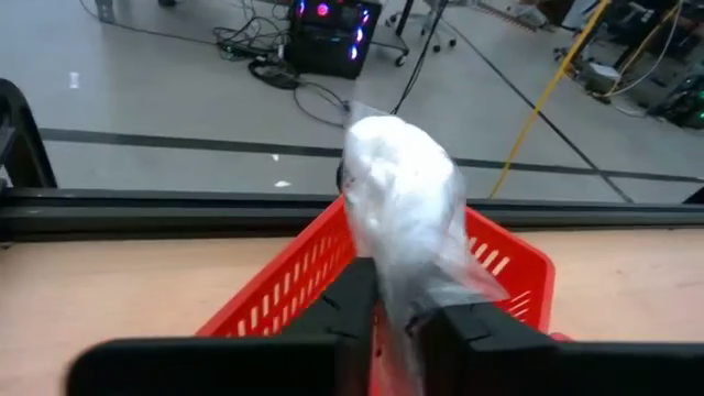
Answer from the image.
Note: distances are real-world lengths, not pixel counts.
### The point at column 107, row 23 is how far from the point at column 257, row 52?
roughly 0.86 metres

### How far from the camera would you say the point at column 626, row 61 is?
roughly 3.84 metres

### Does the point at column 257, row 52 appear closer to the camera than the point at column 657, row 174 in this picture?
yes

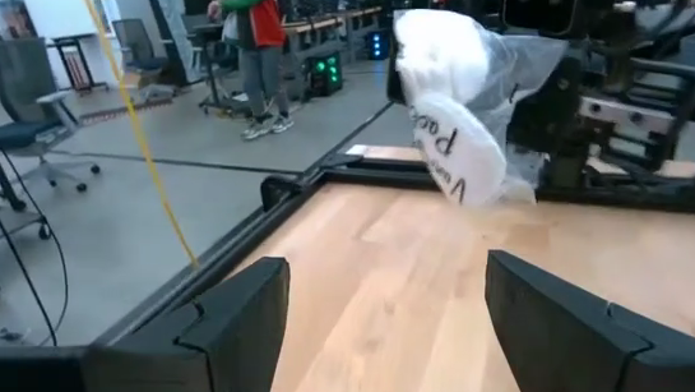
### The point at column 499, row 295 is how far from the point at column 619, row 349?
roughly 0.04 metres

### How far from the camera would you say the point at column 274, row 184 is?
roughly 0.65 metres

### Does the point at column 499, row 295 appear closer to the camera than the point at column 167, row 271 in this picture?
yes

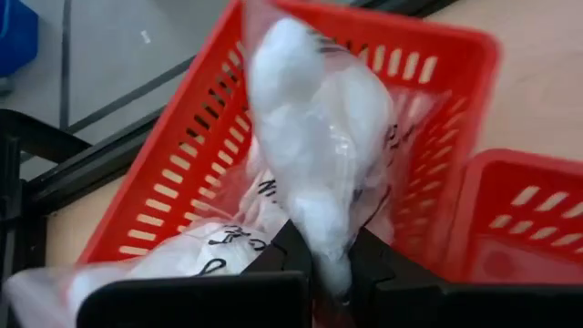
### The point at column 299, row 298 is how far from the point at column 311, row 78?
roughly 0.06 metres

### How far from the camera would you say the point at column 299, row 298 is?
roughly 0.04 metres

### Does the point at column 311, row 78 appear closer to the camera than the point at column 419, row 80 in this picture?
yes

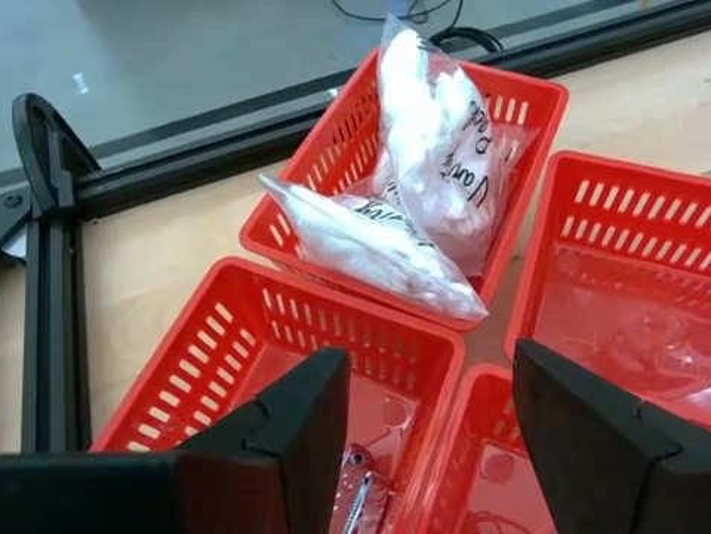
### The point at column 562, row 183 is how far from the point at column 123, row 289?
roughly 0.24 metres

### How far from the camera would you say the point at column 658, row 46 is?
roughly 0.33 metres

### Does the point at column 141, row 284 appear closer to the camera than the point at column 416, row 383 in this picture?
no

